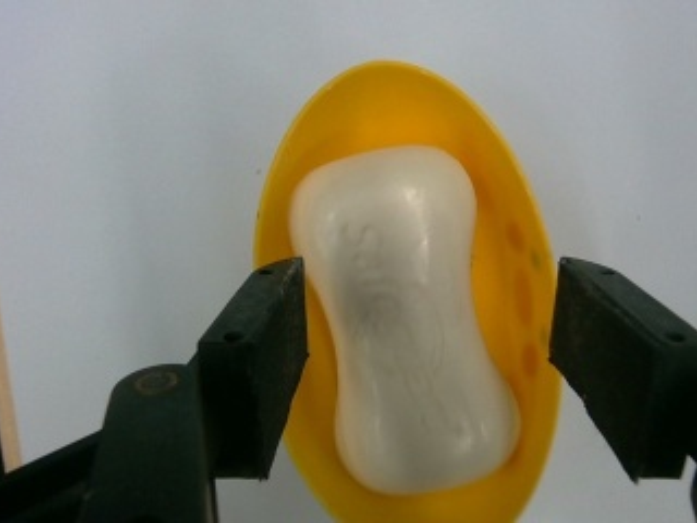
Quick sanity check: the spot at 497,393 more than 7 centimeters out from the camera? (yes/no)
Yes

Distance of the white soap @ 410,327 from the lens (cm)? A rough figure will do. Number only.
11

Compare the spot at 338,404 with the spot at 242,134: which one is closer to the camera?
spot at 338,404

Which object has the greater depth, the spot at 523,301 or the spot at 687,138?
spot at 687,138

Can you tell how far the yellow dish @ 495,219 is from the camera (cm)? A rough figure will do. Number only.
13

